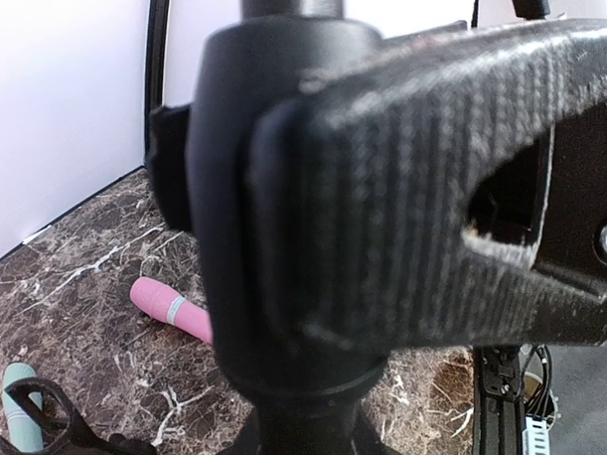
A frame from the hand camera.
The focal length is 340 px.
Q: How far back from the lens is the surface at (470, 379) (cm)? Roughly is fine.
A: 39 cm
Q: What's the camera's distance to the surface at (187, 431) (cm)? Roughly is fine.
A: 29 cm
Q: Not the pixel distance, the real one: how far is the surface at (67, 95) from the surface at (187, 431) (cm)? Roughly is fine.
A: 54 cm
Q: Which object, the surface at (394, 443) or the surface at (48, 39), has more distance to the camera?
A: the surface at (48, 39)
